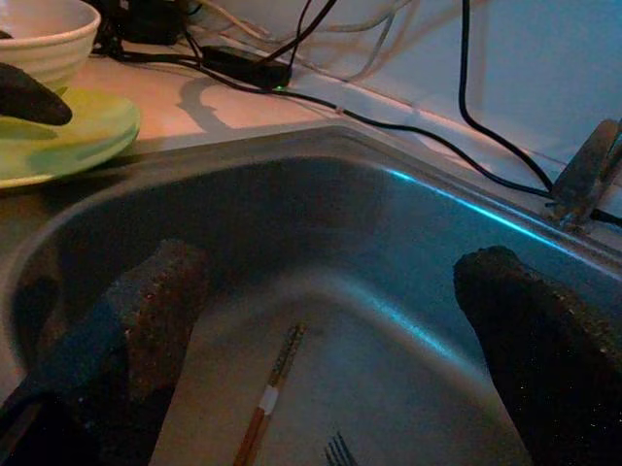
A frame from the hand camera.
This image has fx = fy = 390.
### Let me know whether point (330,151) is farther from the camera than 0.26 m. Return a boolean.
true

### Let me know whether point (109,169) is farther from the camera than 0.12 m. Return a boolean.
true

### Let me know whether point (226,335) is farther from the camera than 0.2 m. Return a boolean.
true

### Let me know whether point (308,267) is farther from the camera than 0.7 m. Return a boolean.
false

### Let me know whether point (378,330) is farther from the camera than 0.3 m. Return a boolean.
true

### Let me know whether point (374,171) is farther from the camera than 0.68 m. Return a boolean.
false

